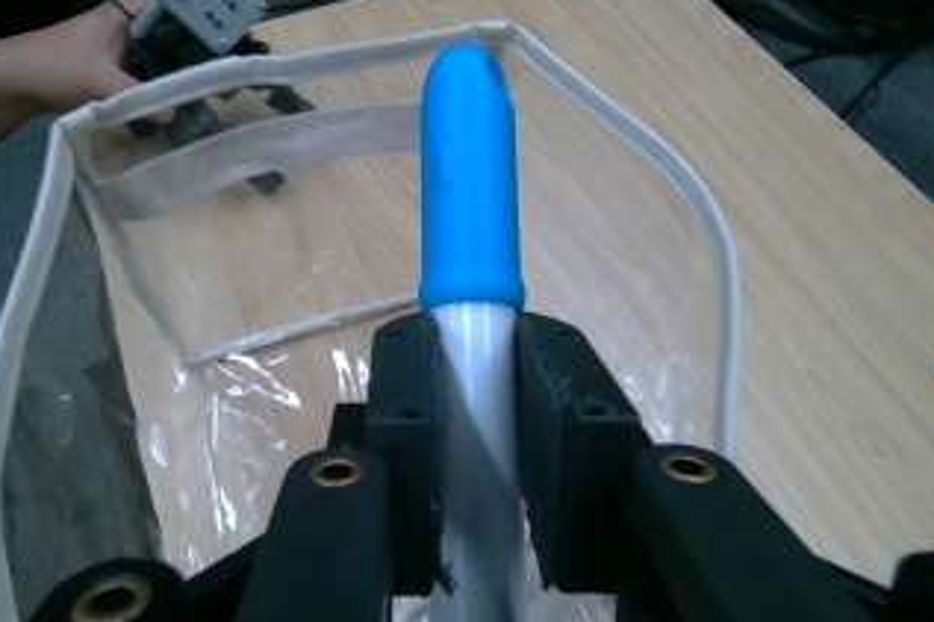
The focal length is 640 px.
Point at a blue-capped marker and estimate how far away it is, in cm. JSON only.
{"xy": [472, 257], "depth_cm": 12.1}
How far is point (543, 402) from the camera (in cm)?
8.8
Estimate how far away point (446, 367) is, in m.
0.113
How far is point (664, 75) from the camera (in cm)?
56.7
